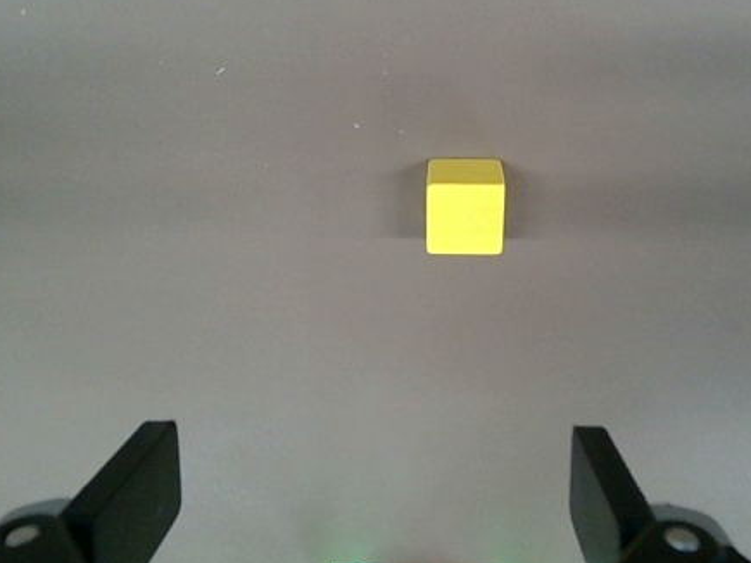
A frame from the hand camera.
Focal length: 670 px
What's the distance between the gripper's fingertips and the yellow block (metres)?
0.263
